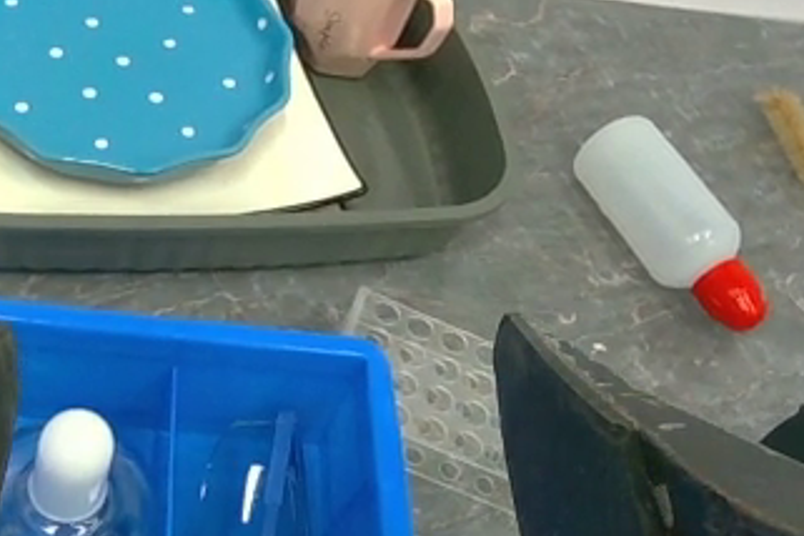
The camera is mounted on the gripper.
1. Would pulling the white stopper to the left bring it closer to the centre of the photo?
No
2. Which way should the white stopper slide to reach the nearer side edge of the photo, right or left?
Left
